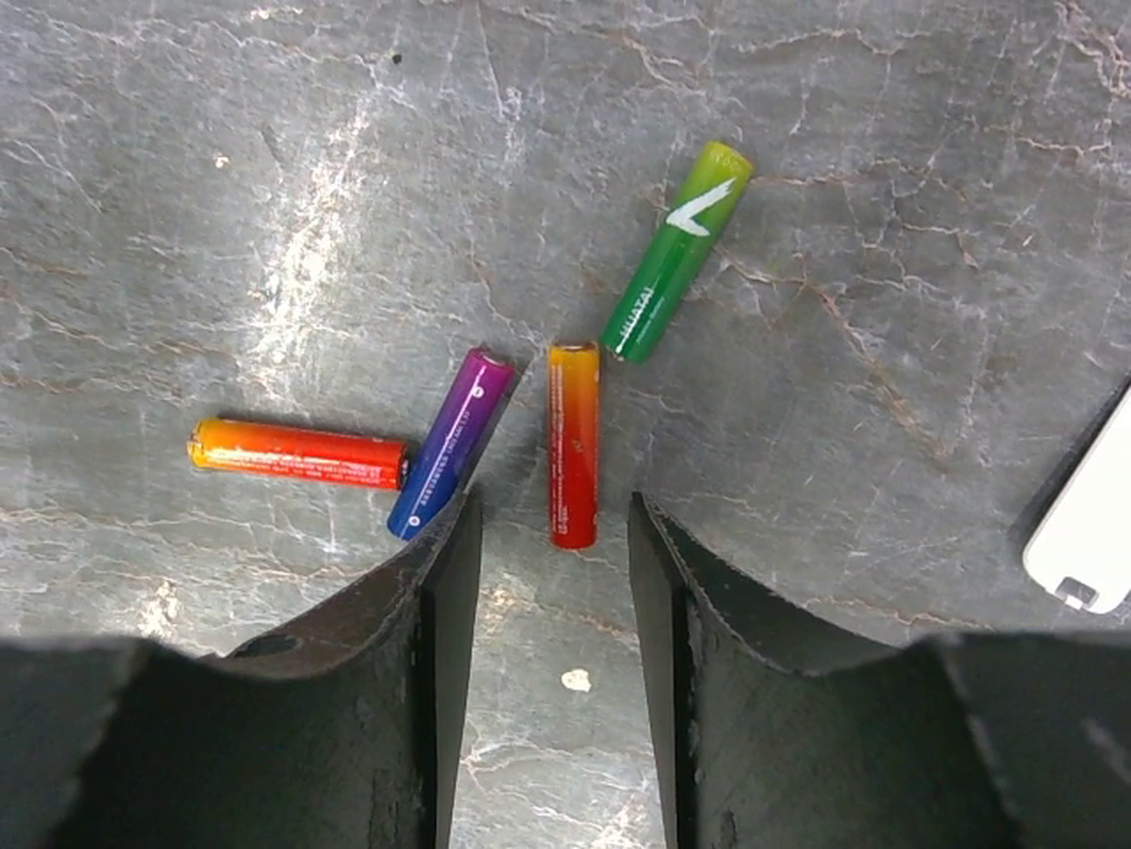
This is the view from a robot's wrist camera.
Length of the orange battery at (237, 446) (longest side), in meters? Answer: 0.044 m.
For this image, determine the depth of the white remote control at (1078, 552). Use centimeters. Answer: 14.9 cm.
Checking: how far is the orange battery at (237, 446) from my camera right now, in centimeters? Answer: 14.0 cm.
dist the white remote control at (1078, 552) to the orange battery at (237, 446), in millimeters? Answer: 180 mm.
